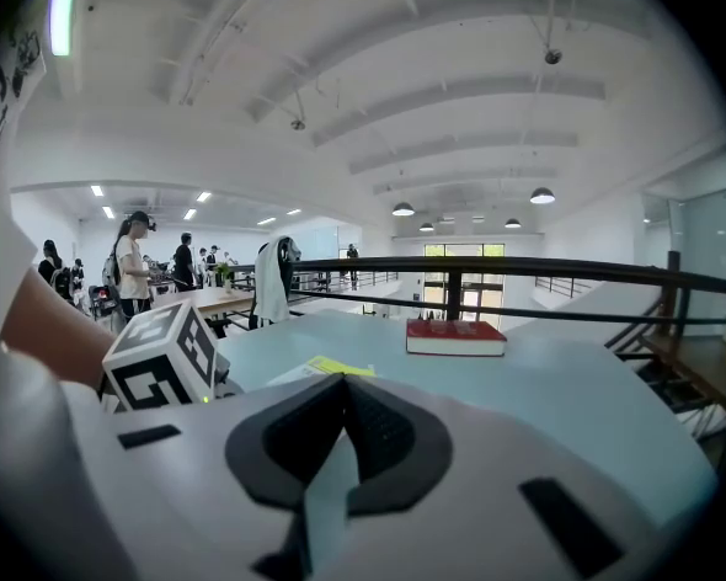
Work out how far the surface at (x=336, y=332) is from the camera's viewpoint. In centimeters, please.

About 64.0 centimeters.

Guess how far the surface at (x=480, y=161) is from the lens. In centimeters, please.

The depth is 353.3 centimeters.

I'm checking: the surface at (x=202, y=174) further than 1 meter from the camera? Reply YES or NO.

YES.

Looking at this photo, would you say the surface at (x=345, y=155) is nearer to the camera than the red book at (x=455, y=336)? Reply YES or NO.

NO.

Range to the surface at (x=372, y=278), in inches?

215.2 inches from the camera.

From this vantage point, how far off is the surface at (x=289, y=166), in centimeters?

That's 317.5 centimeters.

